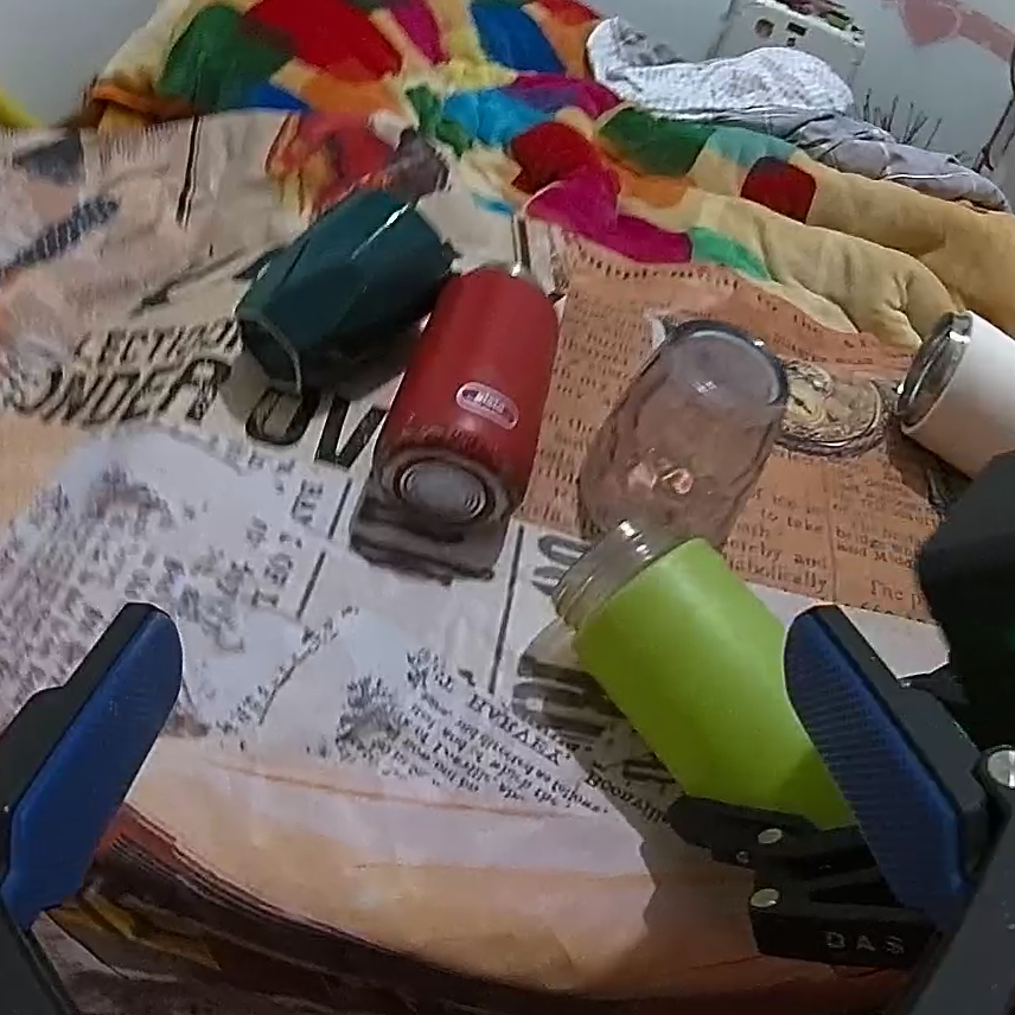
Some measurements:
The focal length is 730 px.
* **grip width for the dark green cup:** 6.4 cm
* **the dark green cup end-to-end length:** 9.7 cm
